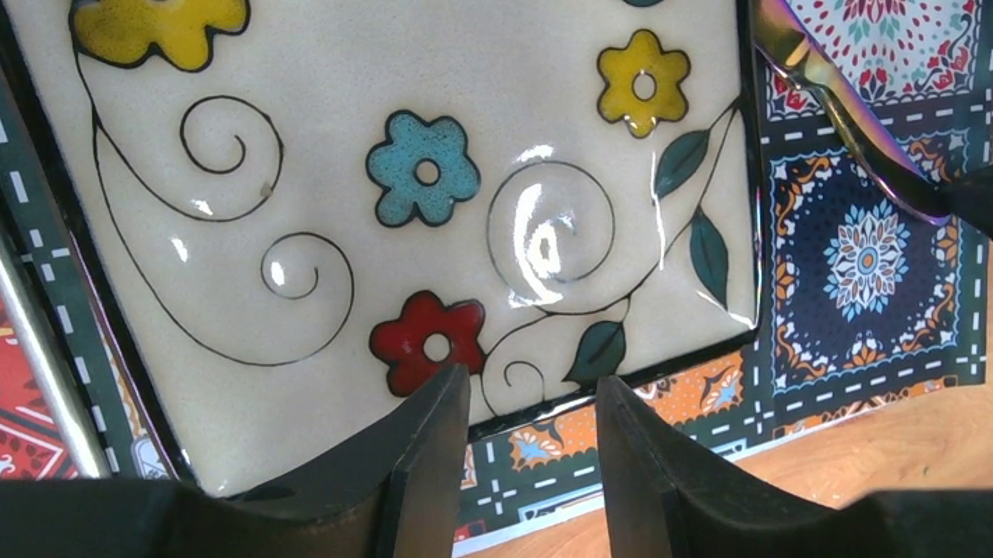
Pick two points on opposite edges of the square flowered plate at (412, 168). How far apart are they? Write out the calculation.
Real size ~ 21.5 cm
Edges: (76, 230), (760, 230)
Apparent size = 760 - 76 = 684 px
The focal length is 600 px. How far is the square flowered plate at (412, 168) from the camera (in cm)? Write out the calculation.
Distance from the camera = focal length * real size / apparent size = 600 * 21.5 / 684 = 18.9 cm
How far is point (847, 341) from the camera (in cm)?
27.1
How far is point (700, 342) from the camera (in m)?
0.226
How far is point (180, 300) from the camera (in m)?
0.173
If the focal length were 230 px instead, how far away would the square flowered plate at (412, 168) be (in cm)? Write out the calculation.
Distance from the camera = focal length * real size / apparent size = 230 * 21.5 / 684 = 7.2 cm
